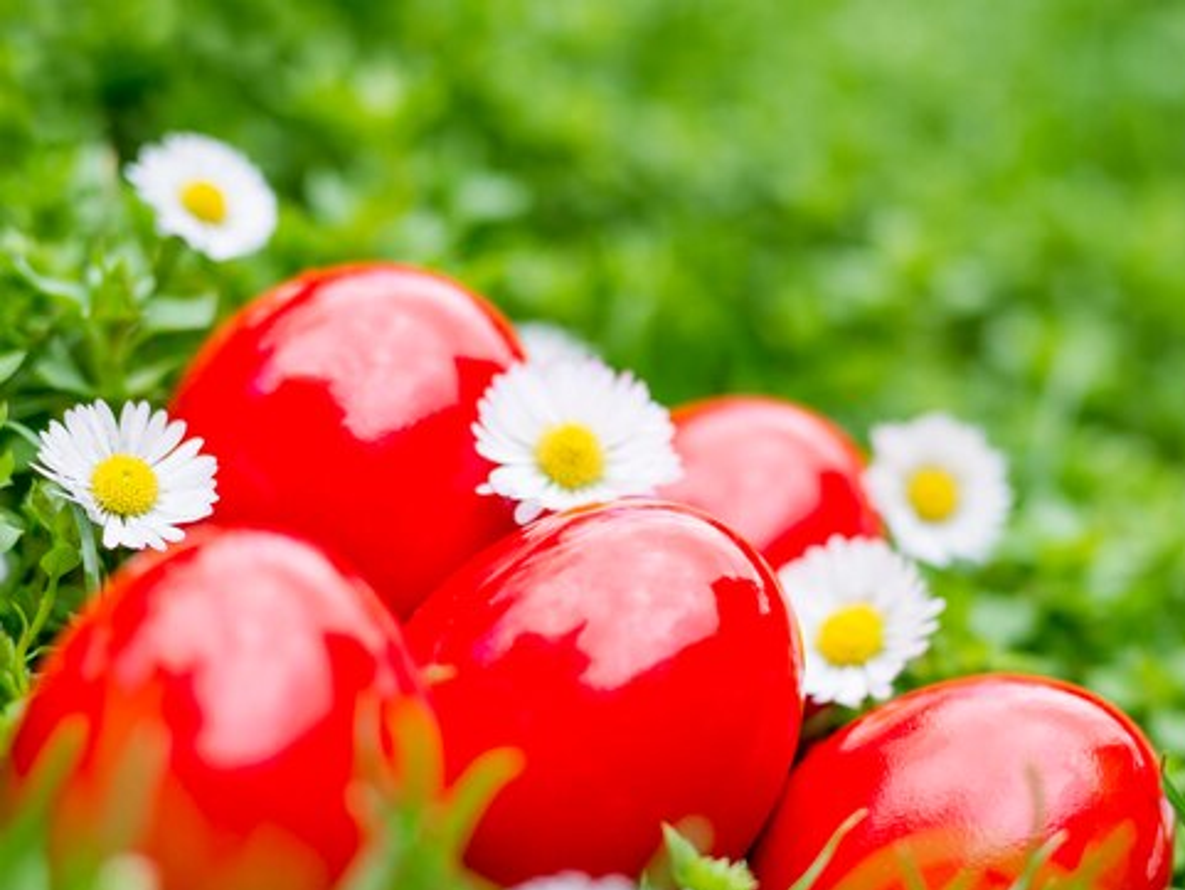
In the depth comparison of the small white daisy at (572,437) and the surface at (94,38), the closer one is the small white daisy at (572,437).
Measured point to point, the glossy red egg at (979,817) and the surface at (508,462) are 7.1 centimeters apart.
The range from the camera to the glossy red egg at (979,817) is 32.1 centimeters.
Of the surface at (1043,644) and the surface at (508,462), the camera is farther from the surface at (1043,644).
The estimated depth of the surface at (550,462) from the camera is 34.2 centimeters.
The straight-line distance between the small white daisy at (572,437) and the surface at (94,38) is 15.1 centimeters.
